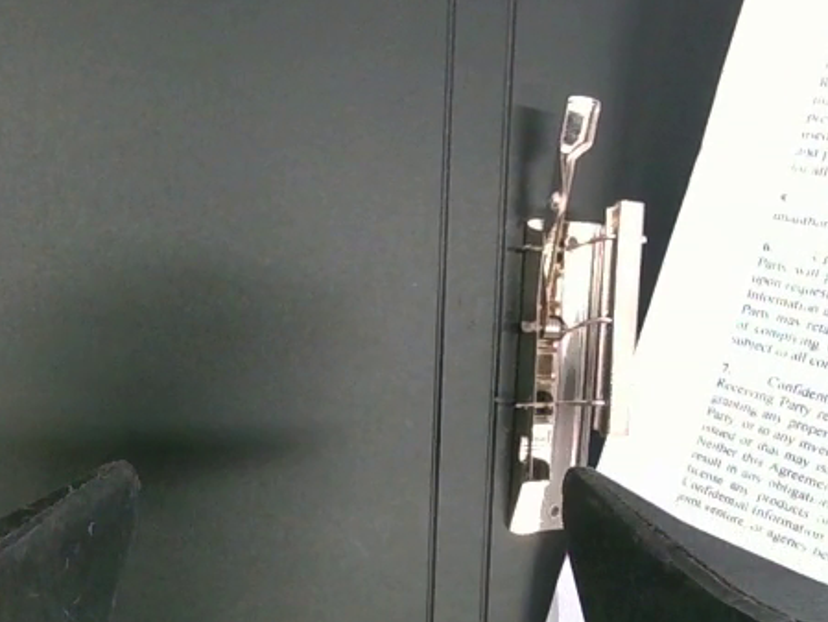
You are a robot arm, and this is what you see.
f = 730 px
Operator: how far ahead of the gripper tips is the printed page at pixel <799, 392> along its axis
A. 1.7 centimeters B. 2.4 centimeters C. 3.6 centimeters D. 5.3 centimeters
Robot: C
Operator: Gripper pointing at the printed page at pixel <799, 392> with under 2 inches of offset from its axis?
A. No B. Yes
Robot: A
